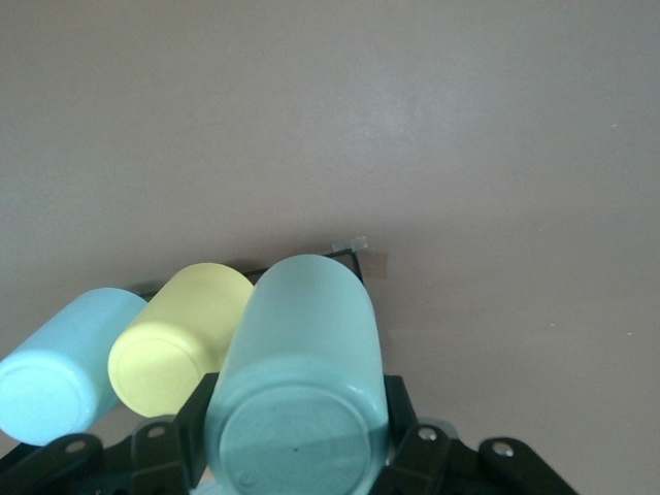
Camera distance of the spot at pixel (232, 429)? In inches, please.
The spot at pixel (232, 429) sits about 4 in away.

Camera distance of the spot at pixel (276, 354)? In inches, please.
The spot at pixel (276, 354) sits about 5 in away.

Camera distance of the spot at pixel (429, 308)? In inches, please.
The spot at pixel (429, 308) sits about 14 in away.

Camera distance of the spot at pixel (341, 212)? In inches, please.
The spot at pixel (341, 212) sits about 14 in away.

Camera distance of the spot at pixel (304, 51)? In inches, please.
The spot at pixel (304, 51) sits about 13 in away.

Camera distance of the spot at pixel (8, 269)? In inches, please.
The spot at pixel (8, 269) sits about 15 in away.

